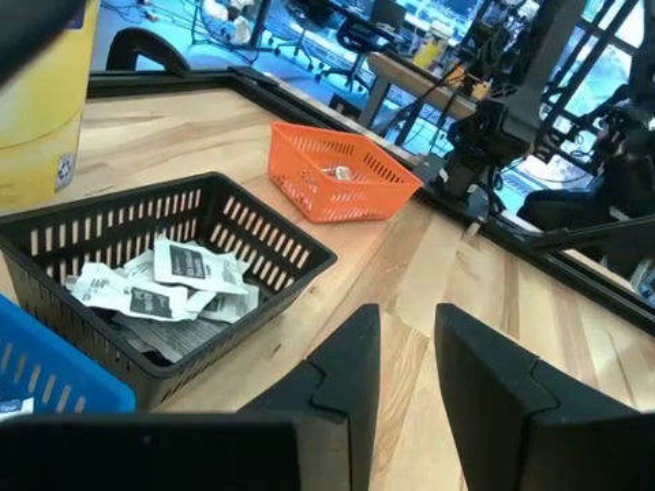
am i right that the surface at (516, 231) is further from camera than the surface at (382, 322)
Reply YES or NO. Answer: YES
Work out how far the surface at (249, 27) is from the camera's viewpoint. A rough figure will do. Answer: 400 cm
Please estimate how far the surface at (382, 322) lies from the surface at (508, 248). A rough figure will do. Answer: 34 cm
